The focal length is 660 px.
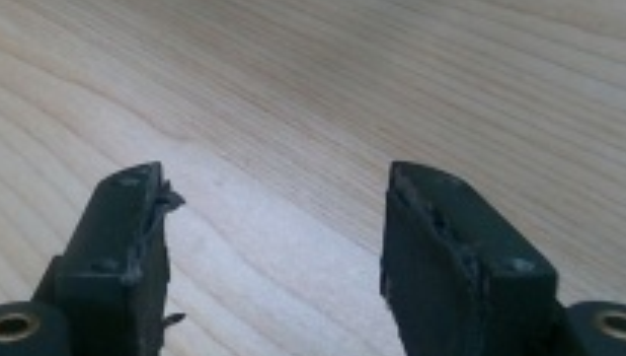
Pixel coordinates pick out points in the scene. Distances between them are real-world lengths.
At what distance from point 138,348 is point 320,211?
0.098 meters

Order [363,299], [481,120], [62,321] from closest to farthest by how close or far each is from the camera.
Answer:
1. [62,321]
2. [363,299]
3. [481,120]

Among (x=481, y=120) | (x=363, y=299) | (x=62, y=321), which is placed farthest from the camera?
(x=481, y=120)

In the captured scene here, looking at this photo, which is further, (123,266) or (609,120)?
(609,120)

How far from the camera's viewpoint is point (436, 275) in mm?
85

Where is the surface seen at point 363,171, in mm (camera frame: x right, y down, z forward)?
(12, -2, 172)

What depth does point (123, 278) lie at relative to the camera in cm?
7.0

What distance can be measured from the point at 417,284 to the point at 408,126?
0.297 feet

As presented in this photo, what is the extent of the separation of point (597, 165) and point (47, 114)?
15.0 centimetres

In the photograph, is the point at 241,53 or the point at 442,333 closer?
the point at 442,333

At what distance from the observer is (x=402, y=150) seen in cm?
17.4

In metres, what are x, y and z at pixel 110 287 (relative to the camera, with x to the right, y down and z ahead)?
(-0.022, 0.012, 0.069)

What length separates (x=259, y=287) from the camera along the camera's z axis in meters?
0.158

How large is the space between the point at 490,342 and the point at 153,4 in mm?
169

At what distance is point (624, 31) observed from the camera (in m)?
0.186

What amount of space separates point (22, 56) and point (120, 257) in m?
0.157

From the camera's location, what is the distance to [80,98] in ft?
0.633

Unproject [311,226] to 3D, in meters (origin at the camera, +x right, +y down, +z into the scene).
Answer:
(-0.001, 0.012, 0.165)

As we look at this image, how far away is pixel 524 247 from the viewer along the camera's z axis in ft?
0.259

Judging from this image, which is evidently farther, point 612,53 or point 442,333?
point 612,53

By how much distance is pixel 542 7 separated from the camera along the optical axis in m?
0.193

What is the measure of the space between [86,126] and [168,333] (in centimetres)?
7.0

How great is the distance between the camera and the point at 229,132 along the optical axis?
0.596ft
